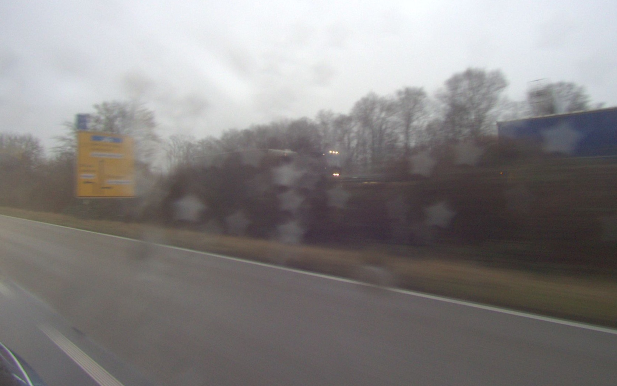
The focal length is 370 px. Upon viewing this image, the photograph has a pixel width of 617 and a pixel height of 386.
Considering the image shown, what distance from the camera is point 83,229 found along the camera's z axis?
15.5 metres

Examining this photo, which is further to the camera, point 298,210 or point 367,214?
point 298,210

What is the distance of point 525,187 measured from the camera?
9.45 metres

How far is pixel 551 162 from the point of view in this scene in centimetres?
1076

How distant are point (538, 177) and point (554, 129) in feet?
48.3

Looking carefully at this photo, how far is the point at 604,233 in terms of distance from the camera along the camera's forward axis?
7595mm

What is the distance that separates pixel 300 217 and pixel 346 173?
2.78m

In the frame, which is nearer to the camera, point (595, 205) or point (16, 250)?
point (595, 205)

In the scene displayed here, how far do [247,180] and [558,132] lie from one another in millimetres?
17338

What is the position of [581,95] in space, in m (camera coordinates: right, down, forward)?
(14.60, -5.07, 19.40)

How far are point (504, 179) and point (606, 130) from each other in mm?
13690

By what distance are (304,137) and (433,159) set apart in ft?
21.9

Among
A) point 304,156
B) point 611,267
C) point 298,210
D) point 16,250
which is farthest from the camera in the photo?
point 304,156

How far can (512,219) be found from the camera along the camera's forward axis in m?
9.23

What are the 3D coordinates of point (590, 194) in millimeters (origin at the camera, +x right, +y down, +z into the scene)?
(6635, 36, 8575)

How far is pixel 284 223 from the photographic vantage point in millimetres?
15118

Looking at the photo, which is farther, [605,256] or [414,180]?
[414,180]

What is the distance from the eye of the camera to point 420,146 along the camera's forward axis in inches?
468

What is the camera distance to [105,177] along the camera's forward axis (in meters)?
22.0

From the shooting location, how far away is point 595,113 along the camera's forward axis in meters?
19.2

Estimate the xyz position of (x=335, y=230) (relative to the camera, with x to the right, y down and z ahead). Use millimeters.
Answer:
(953, 1282, 13013)

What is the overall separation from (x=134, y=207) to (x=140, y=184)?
95.1 inches

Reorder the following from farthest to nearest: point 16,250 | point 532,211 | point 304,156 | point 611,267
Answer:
point 304,156
point 16,250
point 532,211
point 611,267
